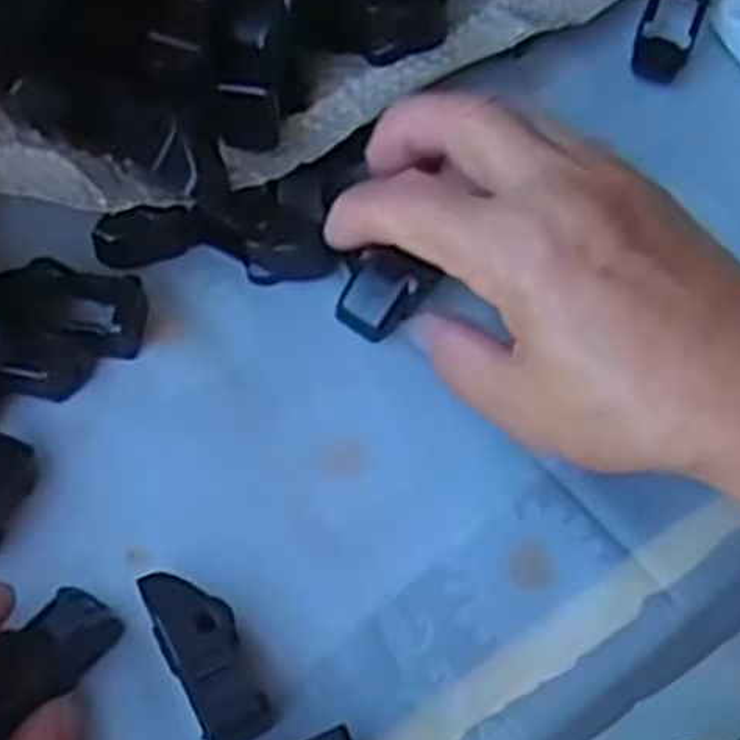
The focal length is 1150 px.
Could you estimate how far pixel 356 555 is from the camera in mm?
337

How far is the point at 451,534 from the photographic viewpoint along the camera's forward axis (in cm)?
34.2

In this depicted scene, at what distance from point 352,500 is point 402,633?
4.5cm

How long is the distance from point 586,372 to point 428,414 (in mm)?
80

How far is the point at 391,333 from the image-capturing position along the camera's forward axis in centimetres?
37.6

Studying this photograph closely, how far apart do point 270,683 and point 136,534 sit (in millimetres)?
60

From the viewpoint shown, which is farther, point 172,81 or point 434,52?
point 434,52

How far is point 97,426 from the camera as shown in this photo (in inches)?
14.02

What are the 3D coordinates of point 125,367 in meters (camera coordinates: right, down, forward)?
(-0.076, 0.000, 0.367)

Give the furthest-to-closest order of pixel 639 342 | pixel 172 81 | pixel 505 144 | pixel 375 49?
pixel 375 49 > pixel 172 81 > pixel 505 144 > pixel 639 342

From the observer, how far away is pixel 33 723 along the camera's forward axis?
291 mm

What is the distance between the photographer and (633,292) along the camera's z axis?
0.954ft

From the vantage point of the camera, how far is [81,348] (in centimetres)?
35.9

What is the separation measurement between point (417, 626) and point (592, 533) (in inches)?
2.47

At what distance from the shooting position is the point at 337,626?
0.323 metres

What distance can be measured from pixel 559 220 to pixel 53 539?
170 mm

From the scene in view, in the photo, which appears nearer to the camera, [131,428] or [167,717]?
[167,717]

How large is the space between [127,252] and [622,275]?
0.170 m

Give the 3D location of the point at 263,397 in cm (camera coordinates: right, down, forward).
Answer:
(-3.4, 0.9, 36.6)

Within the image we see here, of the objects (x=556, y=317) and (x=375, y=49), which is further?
(x=375, y=49)

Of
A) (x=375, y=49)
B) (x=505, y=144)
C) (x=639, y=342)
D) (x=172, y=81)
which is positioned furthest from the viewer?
(x=375, y=49)

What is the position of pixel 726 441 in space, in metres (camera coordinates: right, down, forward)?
(0.090, 0.018, 0.285)

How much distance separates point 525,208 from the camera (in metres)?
0.299
